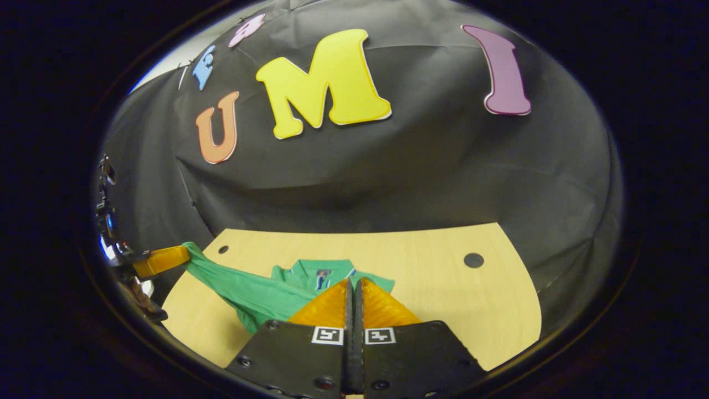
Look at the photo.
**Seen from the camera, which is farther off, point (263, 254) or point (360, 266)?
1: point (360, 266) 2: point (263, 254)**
2: point (263, 254)

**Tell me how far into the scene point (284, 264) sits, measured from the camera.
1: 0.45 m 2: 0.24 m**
1: 0.45 m

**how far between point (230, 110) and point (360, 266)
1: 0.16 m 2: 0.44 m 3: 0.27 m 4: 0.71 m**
4: 0.71 m

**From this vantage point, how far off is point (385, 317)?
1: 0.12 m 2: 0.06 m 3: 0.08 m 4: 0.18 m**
3: 0.08 m

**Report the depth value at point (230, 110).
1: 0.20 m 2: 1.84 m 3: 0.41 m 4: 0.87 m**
3: 0.41 m

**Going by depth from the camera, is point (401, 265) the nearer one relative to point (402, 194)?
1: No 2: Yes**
2: Yes

